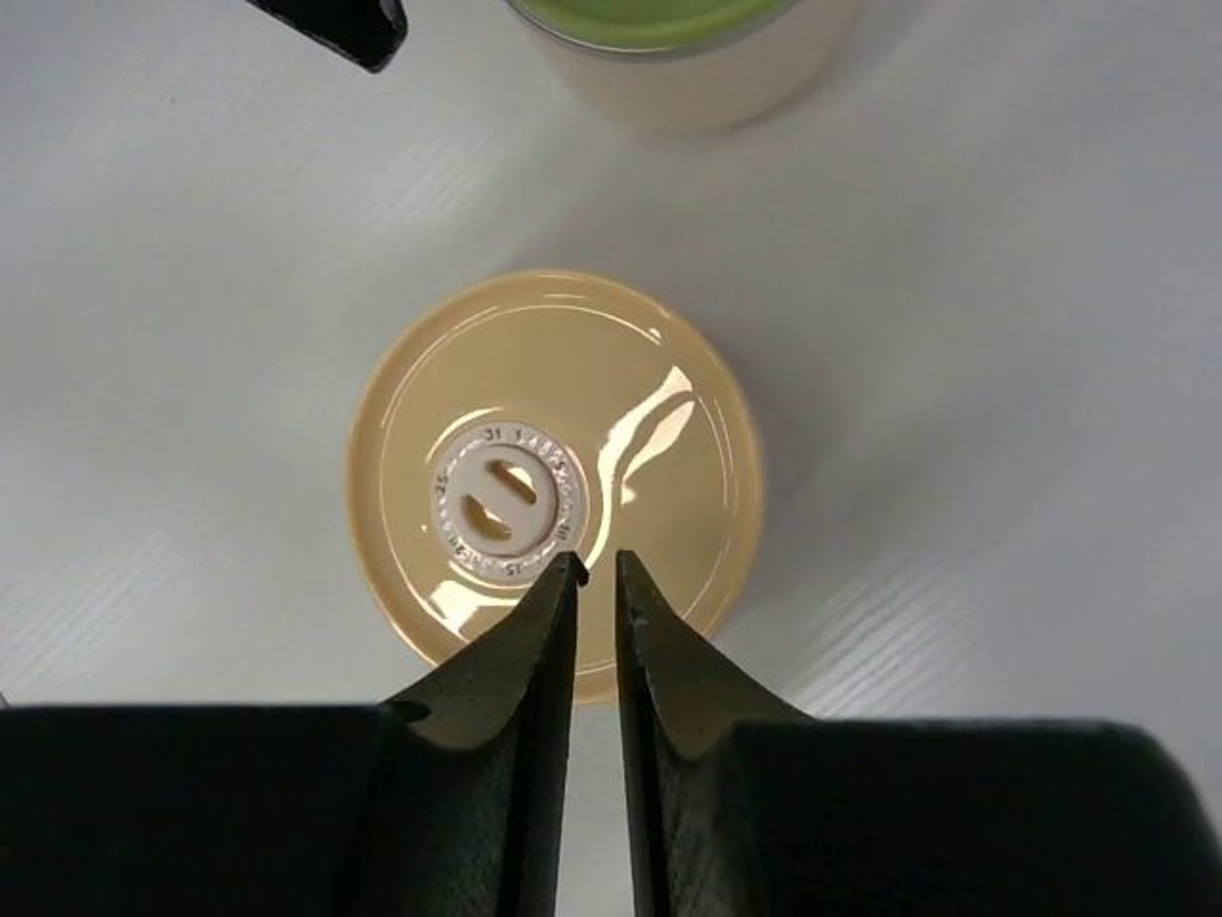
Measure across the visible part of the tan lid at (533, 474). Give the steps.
Real size: about 11.1 cm
Opposite edges: (354, 428), (759, 533)
Size in pixels = sqrt((759 - 354)^2 + (533 - 428)^2) = 418 px
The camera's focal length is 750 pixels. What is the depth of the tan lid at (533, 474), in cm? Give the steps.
Distance = focal length * real size / size in pixels = 750 * 11.1 / 418 = 19.9 cm
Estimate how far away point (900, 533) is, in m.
0.241
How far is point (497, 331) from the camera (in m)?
0.199
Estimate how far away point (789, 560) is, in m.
0.249
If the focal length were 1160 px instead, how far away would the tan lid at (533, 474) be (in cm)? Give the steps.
Distance = focal length * real size / size in pixels = 1160 * 11.1 / 418 = 30.8 cm
